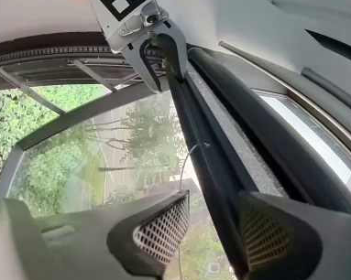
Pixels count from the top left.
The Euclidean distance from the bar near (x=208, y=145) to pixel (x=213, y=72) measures 16 centimetres.
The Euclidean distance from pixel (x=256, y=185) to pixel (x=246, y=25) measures 52 centimetres.
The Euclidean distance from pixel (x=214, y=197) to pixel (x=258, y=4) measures 57 centimetres.
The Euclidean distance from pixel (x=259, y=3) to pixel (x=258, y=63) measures 29 centimetres.
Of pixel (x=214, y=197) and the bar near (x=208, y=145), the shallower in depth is pixel (x=214, y=197).
